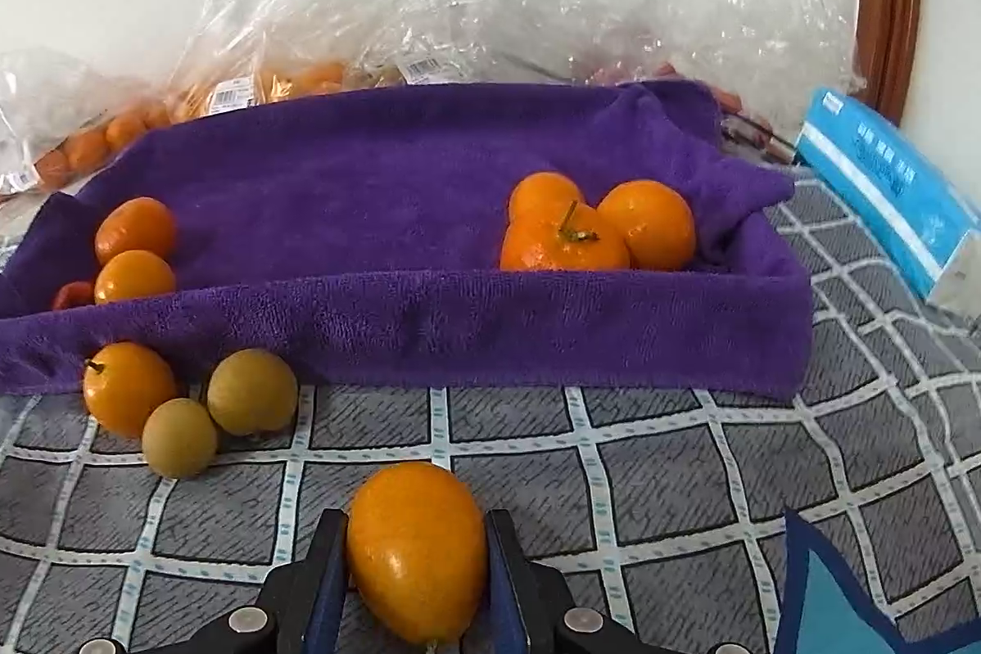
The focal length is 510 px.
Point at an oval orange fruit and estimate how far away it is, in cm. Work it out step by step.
Pixel: (417, 551)
Edge pixels: (346, 553), (486, 553)
Apparent size = 486 - 346 = 140 px
Real size: about 2.8 cm
Depth = focal length * real size / apparent size = 510 * 2.8 / 140 = 10.2 cm
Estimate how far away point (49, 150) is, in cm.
30.8
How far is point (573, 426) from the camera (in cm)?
14.4
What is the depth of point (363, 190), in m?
0.24
